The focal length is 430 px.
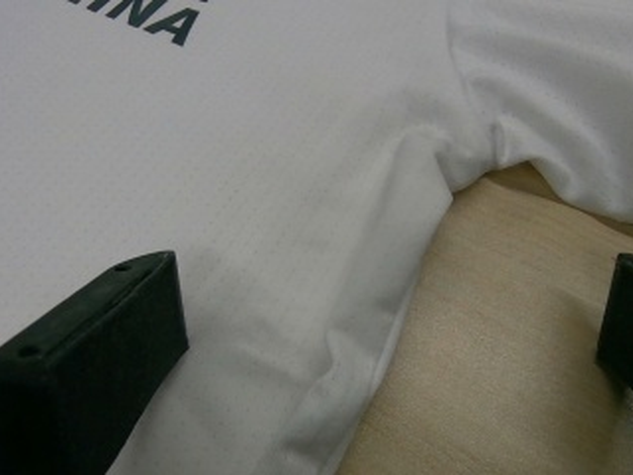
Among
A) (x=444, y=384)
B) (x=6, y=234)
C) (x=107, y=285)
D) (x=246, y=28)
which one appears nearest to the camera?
(x=107, y=285)

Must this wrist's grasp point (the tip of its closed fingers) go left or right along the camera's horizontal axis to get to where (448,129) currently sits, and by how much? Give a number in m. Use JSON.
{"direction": "right", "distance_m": 0.019}

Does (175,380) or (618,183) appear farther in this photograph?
(618,183)

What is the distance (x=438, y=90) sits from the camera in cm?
12.3

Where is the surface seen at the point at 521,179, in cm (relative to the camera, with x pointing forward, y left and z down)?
(11.7, -5.8, -1.6)

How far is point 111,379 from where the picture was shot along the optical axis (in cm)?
6.6

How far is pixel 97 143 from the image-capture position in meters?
0.129

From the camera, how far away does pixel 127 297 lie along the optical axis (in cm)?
7.0

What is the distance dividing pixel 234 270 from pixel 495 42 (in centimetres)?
10.2

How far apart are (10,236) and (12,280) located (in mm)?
13

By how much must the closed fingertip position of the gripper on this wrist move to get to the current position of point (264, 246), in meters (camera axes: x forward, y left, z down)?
(0.001, 0.031, -0.004)

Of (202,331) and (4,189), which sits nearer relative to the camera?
(202,331)

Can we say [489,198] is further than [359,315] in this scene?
Yes

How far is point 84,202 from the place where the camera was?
0.122m

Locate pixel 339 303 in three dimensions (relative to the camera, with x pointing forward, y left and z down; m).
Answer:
(0.088, -0.005, 0.014)

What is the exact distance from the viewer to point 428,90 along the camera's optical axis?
0.408 ft

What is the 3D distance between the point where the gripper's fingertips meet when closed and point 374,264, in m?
0.019

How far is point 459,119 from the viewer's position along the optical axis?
11.8 cm

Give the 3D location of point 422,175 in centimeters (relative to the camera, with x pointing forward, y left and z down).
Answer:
(11.1, -2.8, -1.6)

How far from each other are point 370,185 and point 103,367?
2.99 inches

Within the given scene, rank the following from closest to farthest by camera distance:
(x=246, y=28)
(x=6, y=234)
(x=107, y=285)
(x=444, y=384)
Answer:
(x=107, y=285) < (x=444, y=384) < (x=6, y=234) < (x=246, y=28)

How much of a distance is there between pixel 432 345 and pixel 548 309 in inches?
1.21

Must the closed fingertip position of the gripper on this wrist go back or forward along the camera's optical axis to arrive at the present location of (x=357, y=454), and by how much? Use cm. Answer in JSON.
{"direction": "back", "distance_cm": 2.1}

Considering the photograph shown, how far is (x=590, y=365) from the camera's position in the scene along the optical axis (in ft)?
0.313

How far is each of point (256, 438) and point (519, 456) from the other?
0.183ft

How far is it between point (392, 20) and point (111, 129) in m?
0.095

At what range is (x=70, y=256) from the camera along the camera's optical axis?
0.380 feet
